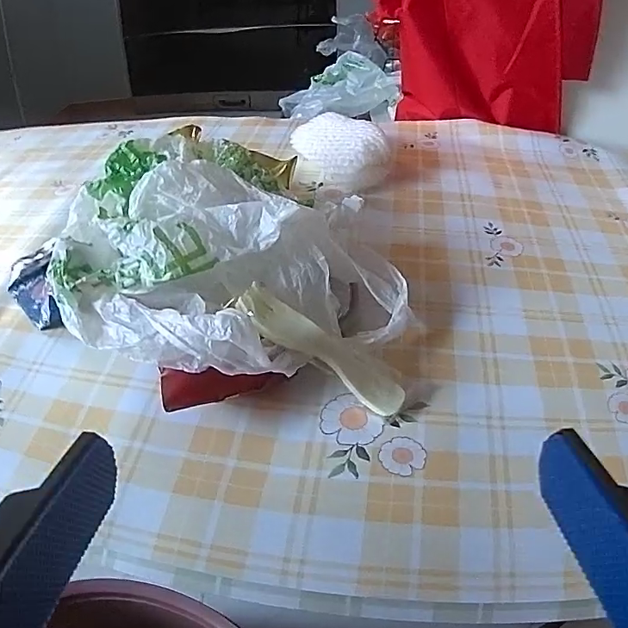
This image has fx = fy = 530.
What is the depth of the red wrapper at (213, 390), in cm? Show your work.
Physical span ≈ 5.9 cm
Edges: (160, 390), (263, 390)
Apparent span = 263 - 160 = 103 px
Distance from the camera = focal length · physical span / apparent span = 530 · 5.9 / 103 = 30.4 cm
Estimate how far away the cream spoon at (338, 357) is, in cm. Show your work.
Physical span ≈ 11.9 cm
Edges: (244, 293), (409, 406)
Apparent span = √((409 - 244)² + (406 - 293)²) = 200 px
Distance from the camera = focal length · physical span / apparent span = 530 · 11.9 / 200 = 31.5 cm
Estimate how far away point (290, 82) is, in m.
2.05
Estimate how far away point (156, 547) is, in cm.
24.3
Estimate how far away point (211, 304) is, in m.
0.30
